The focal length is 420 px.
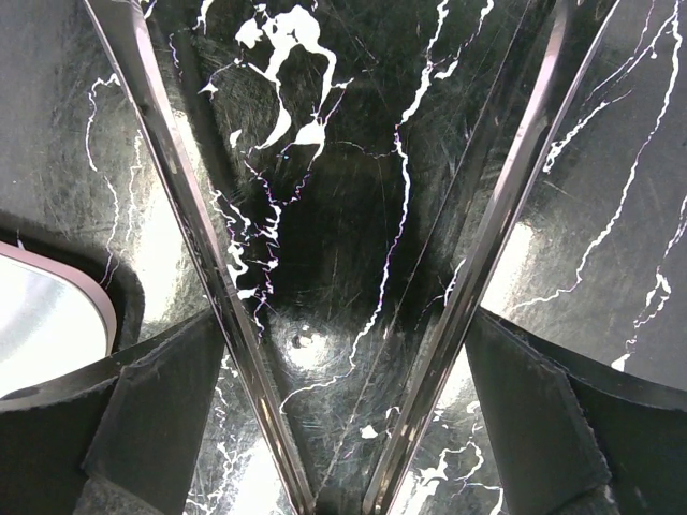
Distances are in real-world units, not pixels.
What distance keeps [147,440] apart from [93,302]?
0.224 feet

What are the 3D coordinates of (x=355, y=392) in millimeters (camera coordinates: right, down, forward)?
(3, 51, 164)

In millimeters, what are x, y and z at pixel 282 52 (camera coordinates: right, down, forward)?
(-20, -63, 126)

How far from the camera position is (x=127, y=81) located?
0.418ft

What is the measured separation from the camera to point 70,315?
14.9cm

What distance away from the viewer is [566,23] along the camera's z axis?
0.410ft

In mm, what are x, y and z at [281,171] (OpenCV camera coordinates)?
(-21, -30, 137)

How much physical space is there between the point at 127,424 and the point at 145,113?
0.09 meters

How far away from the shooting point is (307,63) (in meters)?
0.13

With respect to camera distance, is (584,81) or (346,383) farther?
(346,383)

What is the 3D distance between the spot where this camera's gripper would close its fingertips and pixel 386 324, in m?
0.02

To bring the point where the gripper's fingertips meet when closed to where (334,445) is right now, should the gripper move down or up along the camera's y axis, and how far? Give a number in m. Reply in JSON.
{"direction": "down", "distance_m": 0.056}

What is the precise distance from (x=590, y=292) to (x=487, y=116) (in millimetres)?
75

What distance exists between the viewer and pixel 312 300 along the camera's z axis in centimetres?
15.2

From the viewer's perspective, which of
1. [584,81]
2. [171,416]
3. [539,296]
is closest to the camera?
[171,416]

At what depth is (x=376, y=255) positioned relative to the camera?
147 millimetres

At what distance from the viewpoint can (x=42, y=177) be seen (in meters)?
0.14

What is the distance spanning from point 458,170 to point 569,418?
0.277ft

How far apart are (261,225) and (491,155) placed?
8.0cm

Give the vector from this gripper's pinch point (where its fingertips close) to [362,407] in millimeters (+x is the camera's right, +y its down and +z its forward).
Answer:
(8, 38, 17)

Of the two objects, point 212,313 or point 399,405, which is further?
point 399,405

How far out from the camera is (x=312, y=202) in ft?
0.46

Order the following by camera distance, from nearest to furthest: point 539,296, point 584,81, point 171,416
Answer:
point 171,416, point 584,81, point 539,296

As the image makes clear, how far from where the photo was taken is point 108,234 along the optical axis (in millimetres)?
142

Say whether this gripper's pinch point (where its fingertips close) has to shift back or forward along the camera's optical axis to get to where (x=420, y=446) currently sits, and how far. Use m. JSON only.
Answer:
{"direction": "forward", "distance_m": 0.024}

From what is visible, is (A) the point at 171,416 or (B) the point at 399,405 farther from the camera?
(B) the point at 399,405

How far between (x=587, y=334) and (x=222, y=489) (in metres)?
0.16
